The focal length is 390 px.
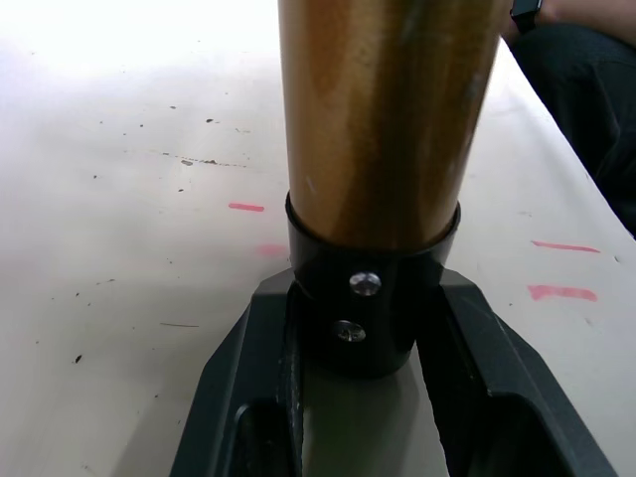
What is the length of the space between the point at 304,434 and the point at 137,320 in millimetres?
50

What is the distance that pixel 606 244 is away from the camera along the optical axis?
13.3cm

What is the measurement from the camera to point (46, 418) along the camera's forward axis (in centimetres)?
8.2

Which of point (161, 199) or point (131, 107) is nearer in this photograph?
point (161, 199)

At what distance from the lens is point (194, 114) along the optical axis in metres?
0.169

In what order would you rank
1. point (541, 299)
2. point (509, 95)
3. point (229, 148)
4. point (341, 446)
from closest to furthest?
point (341, 446), point (541, 299), point (229, 148), point (509, 95)

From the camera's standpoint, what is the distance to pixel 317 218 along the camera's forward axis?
6.3cm

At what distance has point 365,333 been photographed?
2.93 inches

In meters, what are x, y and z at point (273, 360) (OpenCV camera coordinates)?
(-0.007, 0.018, 0.062)

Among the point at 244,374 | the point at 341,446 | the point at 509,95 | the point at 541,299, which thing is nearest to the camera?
the point at 244,374

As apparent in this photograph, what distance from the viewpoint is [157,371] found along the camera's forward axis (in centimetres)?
9.1

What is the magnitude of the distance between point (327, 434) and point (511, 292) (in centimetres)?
6.7

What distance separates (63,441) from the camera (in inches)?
3.13

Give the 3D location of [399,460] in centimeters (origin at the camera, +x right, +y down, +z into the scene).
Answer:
(1.6, 4.5, 8.2)

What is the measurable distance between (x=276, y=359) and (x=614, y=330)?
99mm

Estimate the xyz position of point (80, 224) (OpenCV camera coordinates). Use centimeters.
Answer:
(-7.5, -0.6, 12.1)

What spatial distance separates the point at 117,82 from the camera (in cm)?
18.3

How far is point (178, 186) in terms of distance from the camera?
13.7 centimetres

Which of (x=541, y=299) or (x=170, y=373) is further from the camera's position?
(x=541, y=299)

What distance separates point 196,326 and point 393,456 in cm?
5.5

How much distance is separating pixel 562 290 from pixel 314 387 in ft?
0.263

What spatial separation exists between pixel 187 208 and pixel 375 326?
8.3 centimetres
